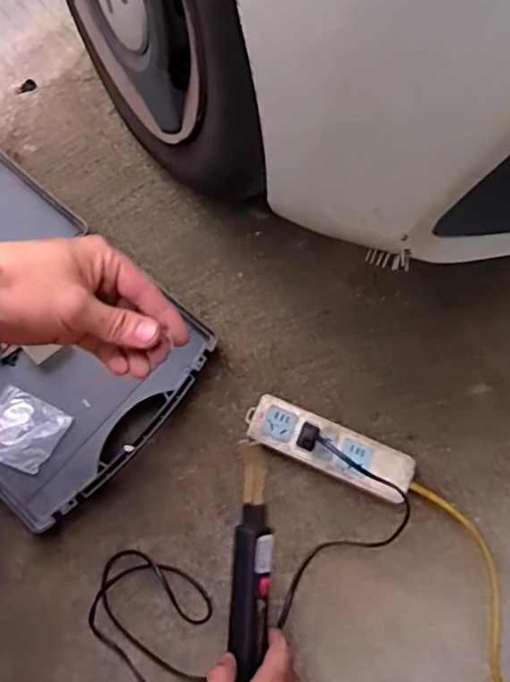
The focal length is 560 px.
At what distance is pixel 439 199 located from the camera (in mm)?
348

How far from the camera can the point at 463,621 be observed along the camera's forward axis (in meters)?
0.626

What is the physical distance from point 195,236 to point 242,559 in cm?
41.4

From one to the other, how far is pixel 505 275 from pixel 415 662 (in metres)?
0.475

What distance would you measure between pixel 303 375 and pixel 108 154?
0.418 m

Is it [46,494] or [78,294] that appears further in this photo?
[46,494]

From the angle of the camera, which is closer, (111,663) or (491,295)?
(111,663)

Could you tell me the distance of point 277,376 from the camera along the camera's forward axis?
69.6 centimetres

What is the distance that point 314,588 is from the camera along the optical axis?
63.1 centimetres

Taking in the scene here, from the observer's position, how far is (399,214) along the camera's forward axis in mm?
380

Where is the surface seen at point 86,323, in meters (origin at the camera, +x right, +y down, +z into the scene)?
(-0.099, -0.010, 0.318)

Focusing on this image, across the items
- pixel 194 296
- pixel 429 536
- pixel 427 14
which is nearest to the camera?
pixel 427 14

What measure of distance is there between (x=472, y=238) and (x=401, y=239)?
2.80 inches

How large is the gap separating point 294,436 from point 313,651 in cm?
21.9

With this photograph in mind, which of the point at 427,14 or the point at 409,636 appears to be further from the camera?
the point at 409,636

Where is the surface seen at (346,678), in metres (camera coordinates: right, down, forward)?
(0.091, 0.344, 0.601)

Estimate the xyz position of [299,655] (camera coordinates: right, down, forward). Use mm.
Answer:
(44, 326, 605)

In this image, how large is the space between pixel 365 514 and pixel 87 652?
0.331 metres

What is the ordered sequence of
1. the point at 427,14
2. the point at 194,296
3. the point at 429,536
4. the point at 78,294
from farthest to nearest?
the point at 194,296 > the point at 429,536 > the point at 427,14 > the point at 78,294

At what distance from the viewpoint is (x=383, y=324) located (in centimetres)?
72.8

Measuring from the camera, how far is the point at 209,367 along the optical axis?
690 millimetres

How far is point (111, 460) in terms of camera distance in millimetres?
610

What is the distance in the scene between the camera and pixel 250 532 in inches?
20.86
